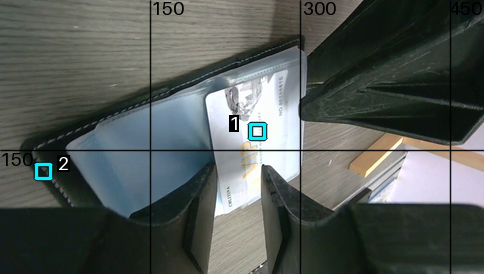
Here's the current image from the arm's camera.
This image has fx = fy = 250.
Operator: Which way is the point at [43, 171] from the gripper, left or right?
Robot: left
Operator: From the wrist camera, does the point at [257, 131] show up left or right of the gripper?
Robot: right
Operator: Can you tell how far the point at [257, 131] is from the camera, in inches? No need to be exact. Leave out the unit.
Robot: 6
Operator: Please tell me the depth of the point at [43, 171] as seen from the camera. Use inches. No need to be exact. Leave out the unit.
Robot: 4
